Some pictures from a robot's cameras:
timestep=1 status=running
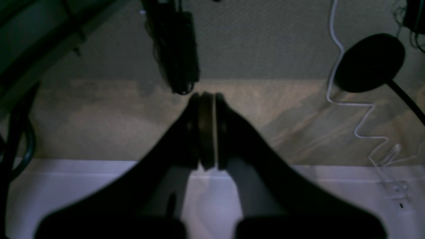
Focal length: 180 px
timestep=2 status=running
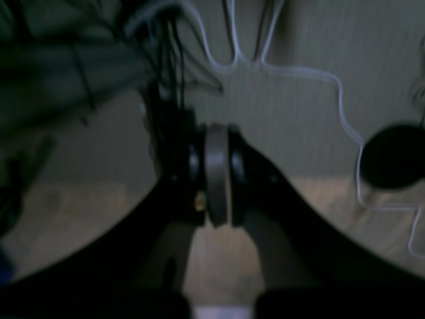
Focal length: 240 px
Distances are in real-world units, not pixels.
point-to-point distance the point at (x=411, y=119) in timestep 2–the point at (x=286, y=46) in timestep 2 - 17.1cm
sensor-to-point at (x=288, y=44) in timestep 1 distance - 55.2cm
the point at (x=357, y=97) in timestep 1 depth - 69.9cm
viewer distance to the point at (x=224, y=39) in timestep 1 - 54.3cm
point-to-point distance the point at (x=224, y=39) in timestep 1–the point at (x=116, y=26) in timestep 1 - 32.2cm
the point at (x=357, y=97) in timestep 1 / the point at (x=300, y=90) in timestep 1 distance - 23.5cm
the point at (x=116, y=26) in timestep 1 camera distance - 53.4cm
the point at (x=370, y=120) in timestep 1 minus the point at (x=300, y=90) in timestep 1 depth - 11.5cm
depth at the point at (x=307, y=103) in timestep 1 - 71.5cm
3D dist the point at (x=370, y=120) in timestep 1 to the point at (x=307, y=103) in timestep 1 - 33.5cm
